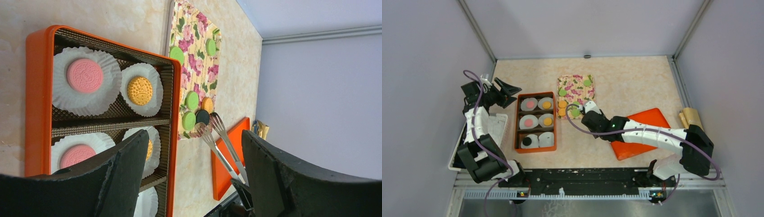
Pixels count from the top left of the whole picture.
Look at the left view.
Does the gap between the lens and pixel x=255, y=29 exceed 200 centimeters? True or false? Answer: False
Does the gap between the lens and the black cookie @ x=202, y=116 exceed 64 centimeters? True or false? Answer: False
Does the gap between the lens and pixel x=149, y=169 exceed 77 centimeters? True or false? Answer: False
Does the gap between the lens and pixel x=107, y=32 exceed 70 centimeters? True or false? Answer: False
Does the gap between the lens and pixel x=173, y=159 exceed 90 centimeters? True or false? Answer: False
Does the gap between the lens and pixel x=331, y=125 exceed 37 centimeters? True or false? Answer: True
